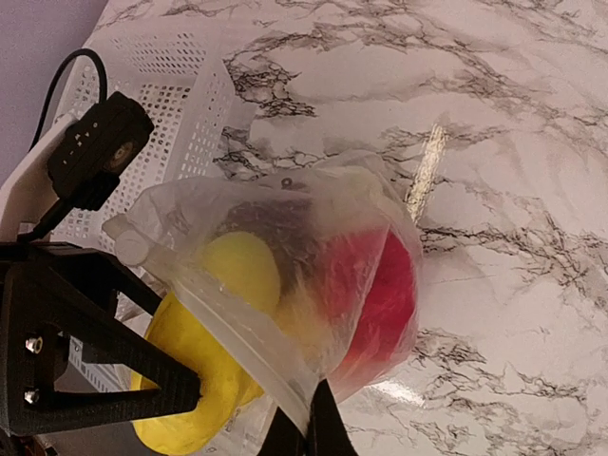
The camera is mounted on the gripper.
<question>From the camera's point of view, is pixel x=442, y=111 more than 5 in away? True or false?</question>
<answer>true</answer>
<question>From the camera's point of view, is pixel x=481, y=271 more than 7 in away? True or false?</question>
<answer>true</answer>
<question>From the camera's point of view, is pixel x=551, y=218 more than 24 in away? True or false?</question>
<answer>false</answer>
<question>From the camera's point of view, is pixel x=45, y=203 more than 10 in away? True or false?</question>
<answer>false</answer>
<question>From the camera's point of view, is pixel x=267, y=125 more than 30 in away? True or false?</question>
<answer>false</answer>
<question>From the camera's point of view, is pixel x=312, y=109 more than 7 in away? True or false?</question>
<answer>true</answer>
